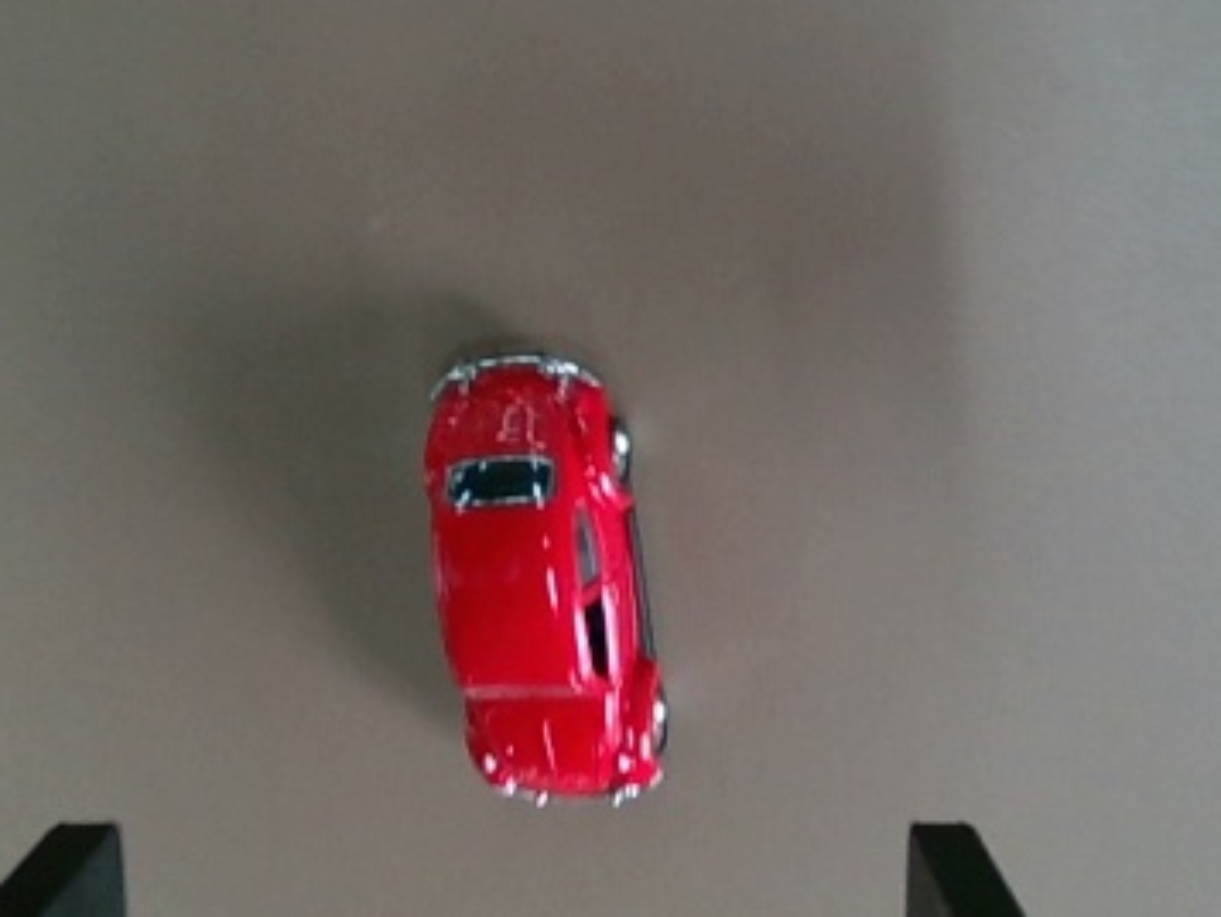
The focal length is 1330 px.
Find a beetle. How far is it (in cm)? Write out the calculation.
Pixel: (542, 576)
Edges: (511, 357), (569, 798)
Size in the image = √((569 - 511)² + (798 - 357)²) = 445 px
True size ≈ 10.1 cm
Distance from the camera = focal length · true size / size in the image = 1330 · 10.1 / 445 = 30.2 cm
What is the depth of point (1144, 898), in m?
0.302
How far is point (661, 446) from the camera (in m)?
0.304
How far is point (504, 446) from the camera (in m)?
0.280
